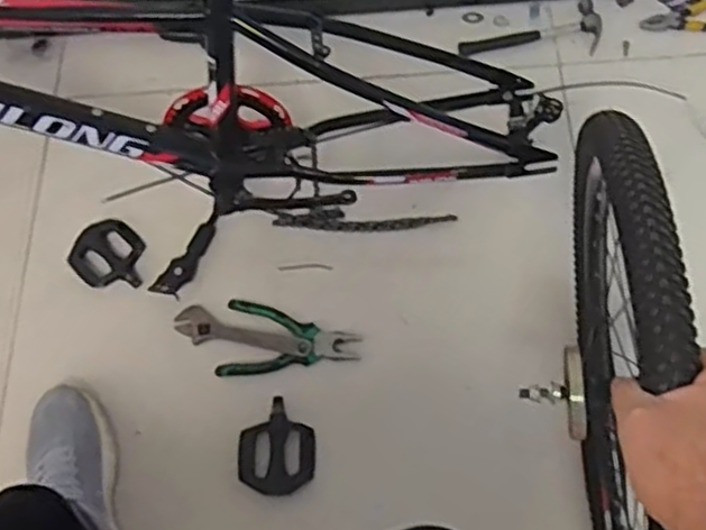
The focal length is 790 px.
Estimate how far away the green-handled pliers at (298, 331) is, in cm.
104.1
